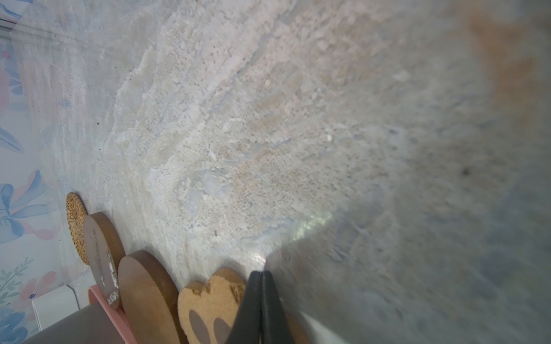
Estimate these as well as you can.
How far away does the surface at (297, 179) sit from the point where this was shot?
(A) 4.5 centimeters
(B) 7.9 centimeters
B
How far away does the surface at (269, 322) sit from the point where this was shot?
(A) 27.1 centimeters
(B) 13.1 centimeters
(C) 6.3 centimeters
C
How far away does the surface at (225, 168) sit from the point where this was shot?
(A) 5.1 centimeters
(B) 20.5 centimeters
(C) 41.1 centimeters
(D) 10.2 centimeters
D
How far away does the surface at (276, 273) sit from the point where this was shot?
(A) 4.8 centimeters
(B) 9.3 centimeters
B
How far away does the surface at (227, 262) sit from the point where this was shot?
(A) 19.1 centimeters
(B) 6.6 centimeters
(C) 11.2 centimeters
C
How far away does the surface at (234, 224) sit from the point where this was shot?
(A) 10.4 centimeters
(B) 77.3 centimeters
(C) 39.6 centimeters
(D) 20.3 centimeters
A
